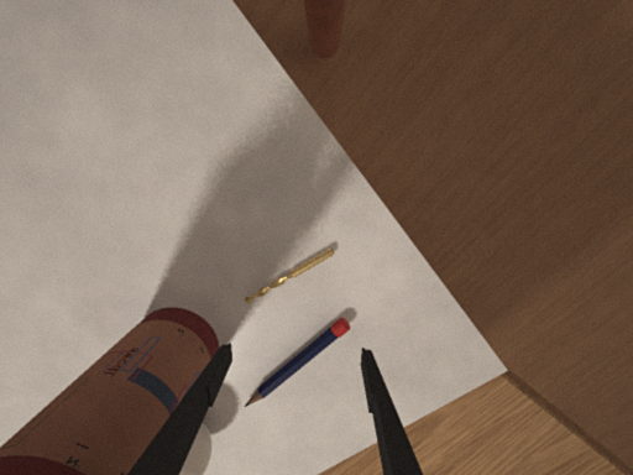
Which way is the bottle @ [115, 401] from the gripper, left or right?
That's left.
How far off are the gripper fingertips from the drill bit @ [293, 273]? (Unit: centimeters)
That's about 5.2 centimeters.
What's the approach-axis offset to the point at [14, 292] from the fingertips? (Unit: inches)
I'd say 2.1 inches.
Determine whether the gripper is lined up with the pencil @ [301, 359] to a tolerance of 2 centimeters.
no
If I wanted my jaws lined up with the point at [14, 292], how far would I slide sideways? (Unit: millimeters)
192 millimeters left or so.
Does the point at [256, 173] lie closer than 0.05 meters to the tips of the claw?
no
